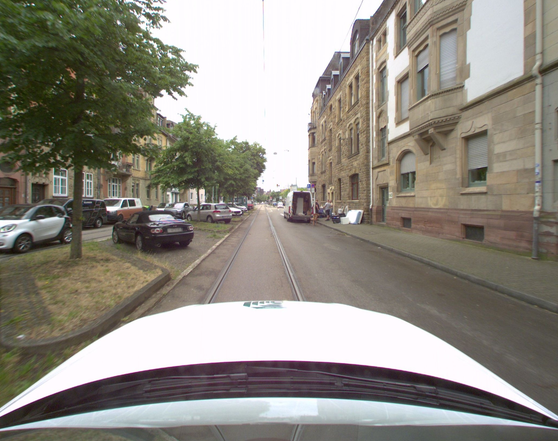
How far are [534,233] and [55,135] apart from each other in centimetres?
1107

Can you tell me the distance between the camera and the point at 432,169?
36.5ft

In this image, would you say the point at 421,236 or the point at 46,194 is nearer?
the point at 421,236

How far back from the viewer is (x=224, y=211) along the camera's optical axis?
18165mm

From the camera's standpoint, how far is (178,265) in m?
5.90

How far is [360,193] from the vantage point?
60.9 feet

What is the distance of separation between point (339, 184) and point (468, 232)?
49.5 feet

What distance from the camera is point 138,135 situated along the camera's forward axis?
17.1 feet

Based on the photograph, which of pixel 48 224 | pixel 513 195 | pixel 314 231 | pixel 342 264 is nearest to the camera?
pixel 342 264

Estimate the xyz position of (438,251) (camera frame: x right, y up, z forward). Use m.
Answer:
(4.87, -0.92, 8.55)

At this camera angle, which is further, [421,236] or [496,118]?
[421,236]

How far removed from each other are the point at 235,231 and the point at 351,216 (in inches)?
347

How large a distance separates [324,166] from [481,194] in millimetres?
22135

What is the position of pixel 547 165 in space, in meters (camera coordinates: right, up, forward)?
(6.53, 1.37, 6.81)

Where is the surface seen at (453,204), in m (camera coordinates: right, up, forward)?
(6.32, 0.61, 10.02)

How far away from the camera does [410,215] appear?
41.9 feet

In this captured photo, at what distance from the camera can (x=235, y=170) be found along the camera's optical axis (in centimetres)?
1565

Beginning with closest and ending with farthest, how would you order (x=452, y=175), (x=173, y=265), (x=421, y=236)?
(x=173, y=265) < (x=452, y=175) < (x=421, y=236)

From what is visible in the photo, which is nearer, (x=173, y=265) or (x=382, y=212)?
(x=173, y=265)

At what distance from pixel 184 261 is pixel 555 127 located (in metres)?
9.55

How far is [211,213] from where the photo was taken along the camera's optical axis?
17853 mm

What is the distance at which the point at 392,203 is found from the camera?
1459cm

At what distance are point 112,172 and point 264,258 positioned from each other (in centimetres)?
427
